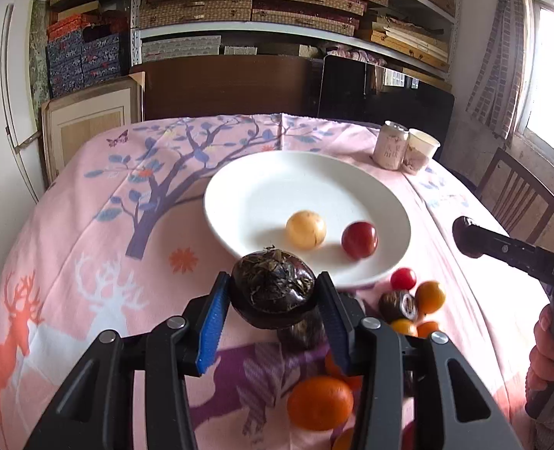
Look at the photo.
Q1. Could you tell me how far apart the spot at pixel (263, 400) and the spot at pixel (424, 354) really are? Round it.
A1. 14 cm.

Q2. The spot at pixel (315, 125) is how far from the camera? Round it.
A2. 56 cm.

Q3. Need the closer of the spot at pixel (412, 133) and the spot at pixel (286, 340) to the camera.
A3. The spot at pixel (286, 340).

